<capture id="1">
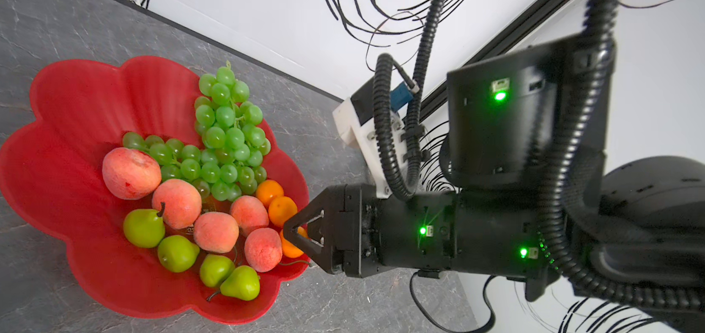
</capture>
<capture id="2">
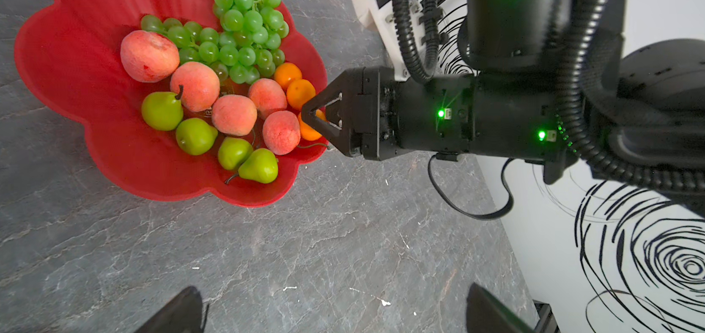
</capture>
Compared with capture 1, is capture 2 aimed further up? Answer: No.
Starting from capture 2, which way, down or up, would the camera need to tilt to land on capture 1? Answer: Up.
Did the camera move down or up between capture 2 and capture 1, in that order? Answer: Up.
